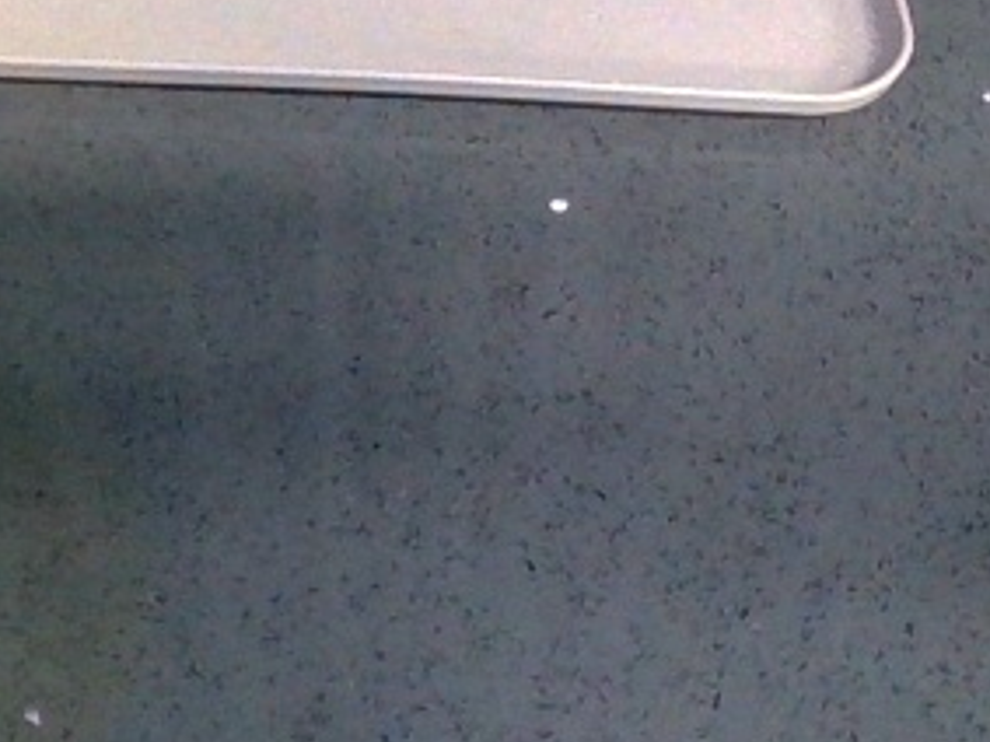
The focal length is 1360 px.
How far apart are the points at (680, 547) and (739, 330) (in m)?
0.067
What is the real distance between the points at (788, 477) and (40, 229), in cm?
21.0
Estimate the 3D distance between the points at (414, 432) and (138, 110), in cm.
13.5
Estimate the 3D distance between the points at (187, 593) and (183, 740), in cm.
3.3
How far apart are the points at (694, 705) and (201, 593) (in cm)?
11.4
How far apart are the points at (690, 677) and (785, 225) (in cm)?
13.5
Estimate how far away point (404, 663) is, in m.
0.304
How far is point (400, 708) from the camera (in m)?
0.299
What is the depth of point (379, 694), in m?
0.301
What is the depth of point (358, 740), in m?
0.293
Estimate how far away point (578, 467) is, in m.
0.334
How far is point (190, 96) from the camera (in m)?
0.412
